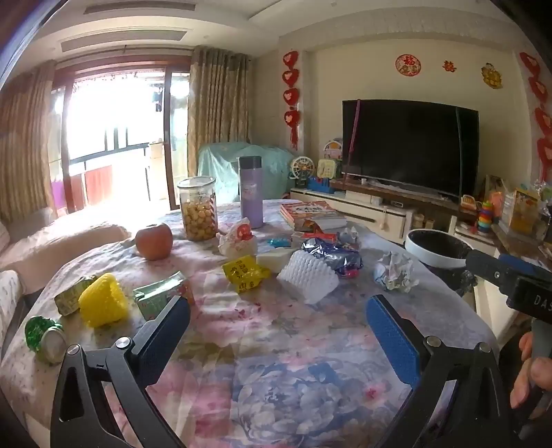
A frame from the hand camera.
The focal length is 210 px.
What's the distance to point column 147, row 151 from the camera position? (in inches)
The distance from the camera to point column 147, row 151 is 103.9 inches.
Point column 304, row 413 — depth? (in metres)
Measured from the camera, point column 304, row 413 is 0.143 metres away.
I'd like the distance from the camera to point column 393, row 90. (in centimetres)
From the viewpoint of this photo, point column 393, row 90 is 129.6 centimetres away.
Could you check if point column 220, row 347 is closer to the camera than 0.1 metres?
No.
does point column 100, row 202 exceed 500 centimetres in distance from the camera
No.
